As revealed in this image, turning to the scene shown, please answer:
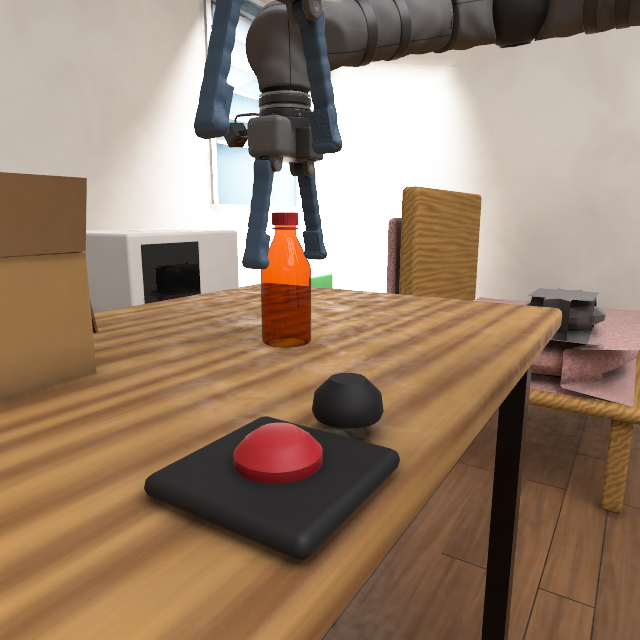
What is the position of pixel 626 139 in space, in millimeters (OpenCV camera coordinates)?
(1355, -798, 2244)

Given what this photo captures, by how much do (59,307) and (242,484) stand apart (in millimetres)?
321

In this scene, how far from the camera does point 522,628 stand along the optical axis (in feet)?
3.903

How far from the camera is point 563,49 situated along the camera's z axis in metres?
2.312

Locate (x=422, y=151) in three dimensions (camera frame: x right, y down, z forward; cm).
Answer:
(55.3, -90.8, 273.5)

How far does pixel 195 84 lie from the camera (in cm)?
222.3

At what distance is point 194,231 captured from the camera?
154.7cm

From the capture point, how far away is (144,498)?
30.7cm

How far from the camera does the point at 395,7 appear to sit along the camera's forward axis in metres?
0.616

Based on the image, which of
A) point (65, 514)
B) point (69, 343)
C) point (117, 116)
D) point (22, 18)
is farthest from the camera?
point (117, 116)

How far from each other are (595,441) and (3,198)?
235.1 centimetres

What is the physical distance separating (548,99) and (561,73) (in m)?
0.116

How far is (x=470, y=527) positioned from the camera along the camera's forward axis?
1575mm

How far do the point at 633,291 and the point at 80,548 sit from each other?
8.537ft

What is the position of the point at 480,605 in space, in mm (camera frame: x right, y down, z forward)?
(398, 709, 1260)

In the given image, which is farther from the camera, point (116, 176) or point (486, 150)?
point (486, 150)

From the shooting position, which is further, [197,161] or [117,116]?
[197,161]

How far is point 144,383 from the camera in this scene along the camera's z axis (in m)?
0.516

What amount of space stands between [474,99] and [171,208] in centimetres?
159.2

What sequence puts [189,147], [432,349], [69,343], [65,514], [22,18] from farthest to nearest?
[189,147], [22,18], [432,349], [69,343], [65,514]

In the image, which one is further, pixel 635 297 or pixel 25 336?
pixel 635 297

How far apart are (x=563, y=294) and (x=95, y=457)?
1737mm

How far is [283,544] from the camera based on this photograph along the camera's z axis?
24.9 cm
